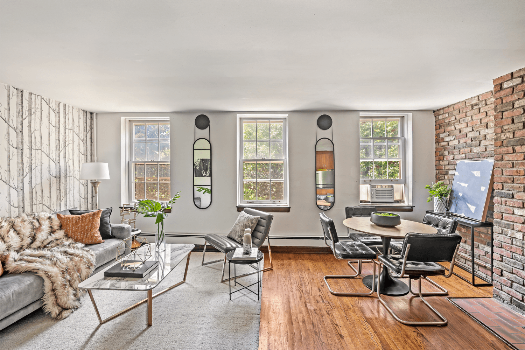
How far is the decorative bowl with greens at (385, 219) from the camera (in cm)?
311.1
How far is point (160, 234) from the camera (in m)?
3.168
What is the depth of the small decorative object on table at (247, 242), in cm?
300.8
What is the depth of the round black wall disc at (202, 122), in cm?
469.5
